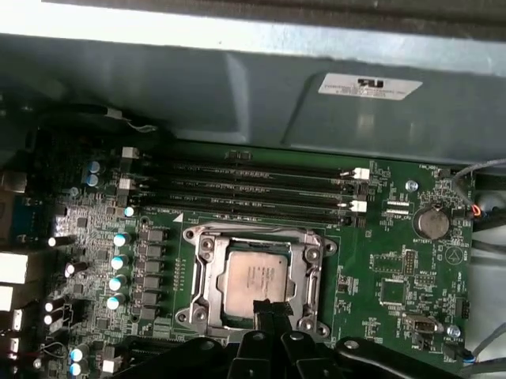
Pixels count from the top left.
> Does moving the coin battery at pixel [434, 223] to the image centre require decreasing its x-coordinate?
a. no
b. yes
b
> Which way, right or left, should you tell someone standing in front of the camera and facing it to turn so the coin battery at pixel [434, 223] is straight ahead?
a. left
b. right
a
